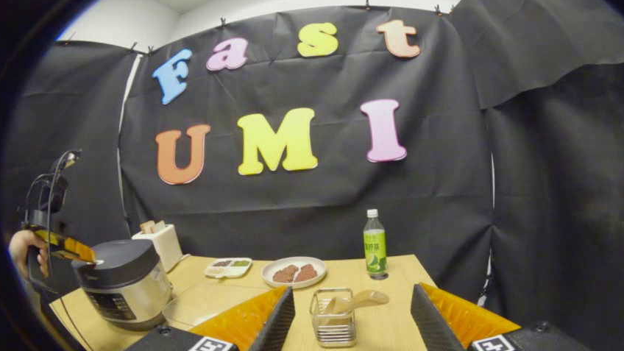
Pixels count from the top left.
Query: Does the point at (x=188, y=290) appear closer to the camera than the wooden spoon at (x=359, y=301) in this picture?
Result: No.
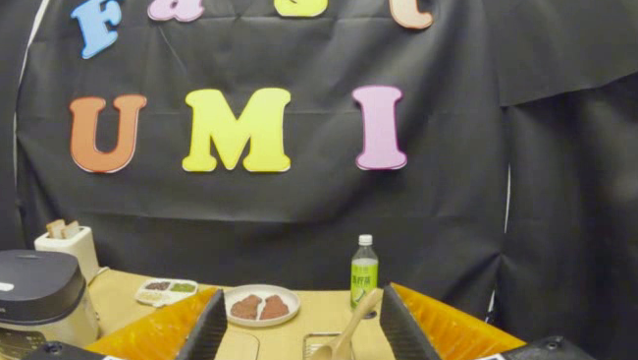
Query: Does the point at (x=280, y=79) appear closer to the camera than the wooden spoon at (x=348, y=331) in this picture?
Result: No.
